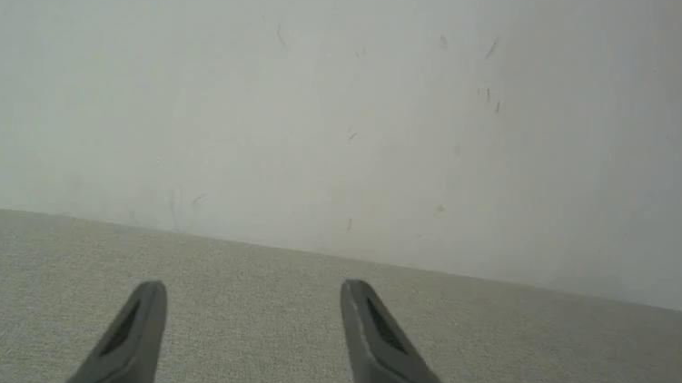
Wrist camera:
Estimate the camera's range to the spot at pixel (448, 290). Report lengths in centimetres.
50.3 centimetres
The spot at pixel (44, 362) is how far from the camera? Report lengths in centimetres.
26.0 centimetres
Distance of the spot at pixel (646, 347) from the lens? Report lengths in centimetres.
49.1 centimetres
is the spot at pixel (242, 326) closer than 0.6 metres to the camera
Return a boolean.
True
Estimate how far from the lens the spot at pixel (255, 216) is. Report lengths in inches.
26.5 inches
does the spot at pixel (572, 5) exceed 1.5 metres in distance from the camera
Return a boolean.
False
